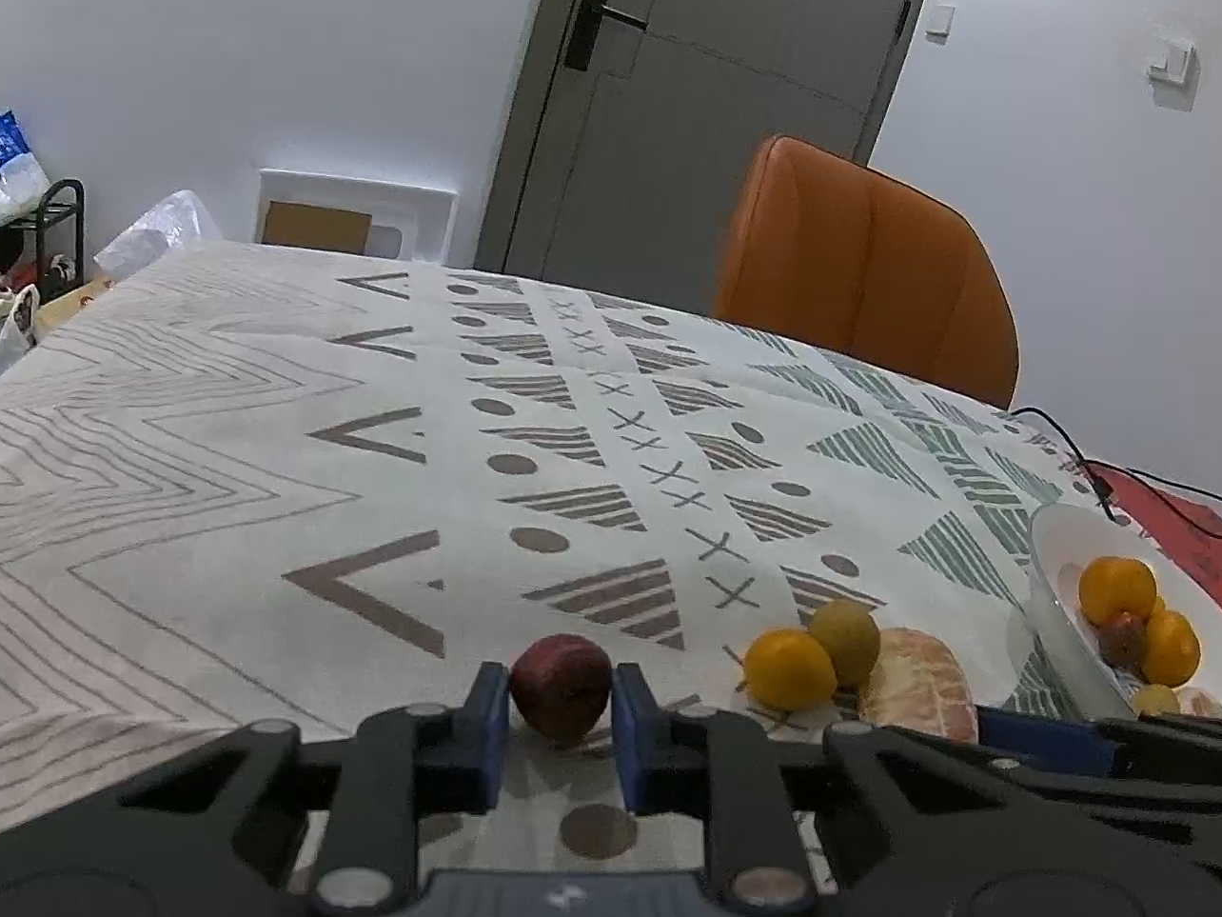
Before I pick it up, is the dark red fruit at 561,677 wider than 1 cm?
Yep.
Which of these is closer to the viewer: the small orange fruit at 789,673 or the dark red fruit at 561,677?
The dark red fruit.
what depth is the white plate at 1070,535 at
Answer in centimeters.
28.9 cm.
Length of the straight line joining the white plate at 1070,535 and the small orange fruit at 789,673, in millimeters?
216 mm.
